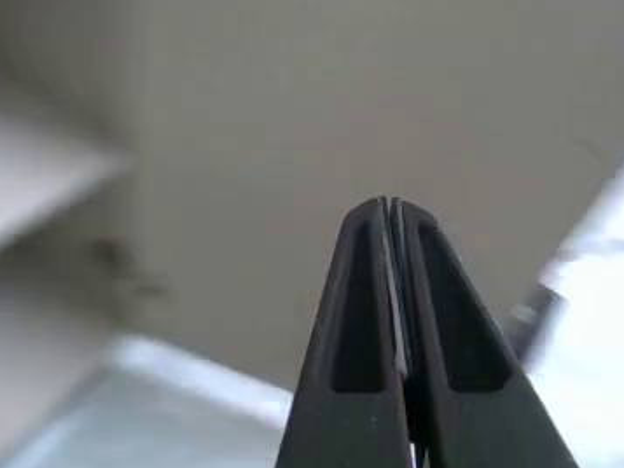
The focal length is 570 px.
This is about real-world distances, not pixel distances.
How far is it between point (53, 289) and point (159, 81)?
0.375 meters

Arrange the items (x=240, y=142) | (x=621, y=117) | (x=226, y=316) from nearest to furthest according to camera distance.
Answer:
(x=621, y=117), (x=240, y=142), (x=226, y=316)

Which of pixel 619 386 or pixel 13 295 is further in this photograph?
pixel 619 386

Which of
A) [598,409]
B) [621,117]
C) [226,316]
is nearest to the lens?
[621,117]

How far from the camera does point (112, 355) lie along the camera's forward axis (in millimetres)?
815

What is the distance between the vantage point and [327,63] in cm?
40.8

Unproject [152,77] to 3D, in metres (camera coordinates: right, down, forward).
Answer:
(-0.128, -0.127, 0.474)

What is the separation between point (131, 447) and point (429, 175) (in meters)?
0.549

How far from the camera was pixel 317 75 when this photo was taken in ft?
1.368

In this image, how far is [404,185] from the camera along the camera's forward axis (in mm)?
449

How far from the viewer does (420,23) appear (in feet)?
1.209

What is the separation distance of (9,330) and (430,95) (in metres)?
0.557

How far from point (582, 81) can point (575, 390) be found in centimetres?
71.8

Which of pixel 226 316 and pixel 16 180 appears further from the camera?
pixel 226 316

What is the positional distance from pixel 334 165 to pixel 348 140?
0.027 meters

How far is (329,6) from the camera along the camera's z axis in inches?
15.06

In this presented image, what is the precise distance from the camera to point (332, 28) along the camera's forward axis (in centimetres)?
39.1

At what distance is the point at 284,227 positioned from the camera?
523 mm

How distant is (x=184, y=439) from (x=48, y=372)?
0.678 ft

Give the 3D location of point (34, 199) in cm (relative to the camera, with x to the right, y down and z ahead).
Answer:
(-22.4, -2.7, 47.5)

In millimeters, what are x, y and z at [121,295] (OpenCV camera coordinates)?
(-224, 74, 686)

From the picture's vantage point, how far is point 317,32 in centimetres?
39.6

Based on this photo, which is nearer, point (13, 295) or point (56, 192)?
point (56, 192)
